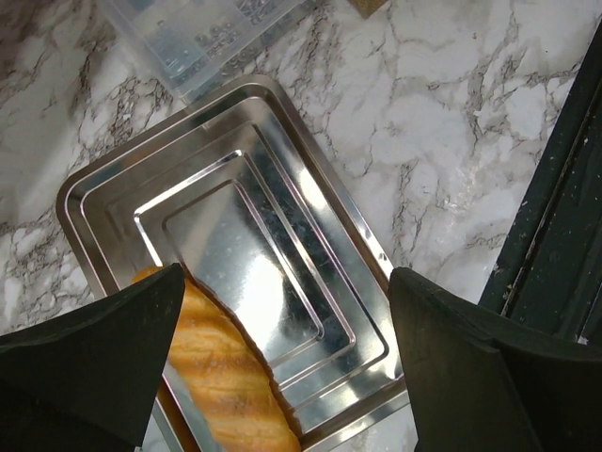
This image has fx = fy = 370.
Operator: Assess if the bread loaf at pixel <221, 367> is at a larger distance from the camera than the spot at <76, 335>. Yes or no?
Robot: Yes
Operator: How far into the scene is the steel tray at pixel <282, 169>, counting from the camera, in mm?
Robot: Around 366 mm
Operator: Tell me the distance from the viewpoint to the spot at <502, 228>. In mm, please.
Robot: Around 349 mm
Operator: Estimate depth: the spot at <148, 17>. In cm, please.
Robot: Around 38.9 cm
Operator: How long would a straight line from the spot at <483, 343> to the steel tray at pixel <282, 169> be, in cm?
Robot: Around 30.9 cm
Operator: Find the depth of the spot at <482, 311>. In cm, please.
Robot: Around 9.5 cm
